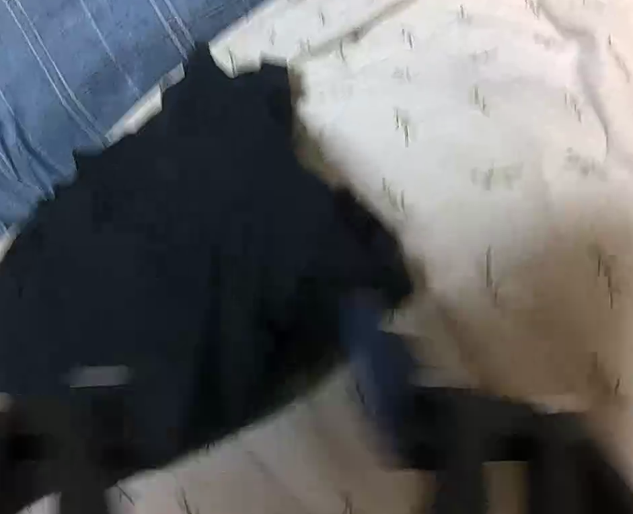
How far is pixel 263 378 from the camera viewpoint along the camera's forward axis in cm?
19.8

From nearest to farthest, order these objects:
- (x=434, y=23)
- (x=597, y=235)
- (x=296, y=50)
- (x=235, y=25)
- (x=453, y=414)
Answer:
(x=453, y=414) < (x=597, y=235) < (x=434, y=23) < (x=296, y=50) < (x=235, y=25)

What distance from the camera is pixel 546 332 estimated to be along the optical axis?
0.17 meters

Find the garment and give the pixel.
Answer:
(194, 261)

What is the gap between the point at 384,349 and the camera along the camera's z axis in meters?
0.09

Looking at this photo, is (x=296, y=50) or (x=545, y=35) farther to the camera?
(x=296, y=50)

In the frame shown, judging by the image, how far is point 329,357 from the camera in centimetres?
21.1

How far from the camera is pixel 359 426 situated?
0.19 m

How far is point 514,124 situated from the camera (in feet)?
0.71

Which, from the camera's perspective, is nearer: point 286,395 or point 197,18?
point 286,395

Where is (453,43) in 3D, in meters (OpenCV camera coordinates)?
(0.106, -0.154, 0.267)

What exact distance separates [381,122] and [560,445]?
0.23 m

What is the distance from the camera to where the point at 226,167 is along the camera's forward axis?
0.26m

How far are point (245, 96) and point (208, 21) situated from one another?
200 millimetres

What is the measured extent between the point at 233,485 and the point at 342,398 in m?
0.08

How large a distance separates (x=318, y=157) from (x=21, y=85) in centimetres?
44.6

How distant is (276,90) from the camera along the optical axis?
30.6cm

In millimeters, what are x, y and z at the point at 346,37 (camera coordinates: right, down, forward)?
(30, -192, 330)
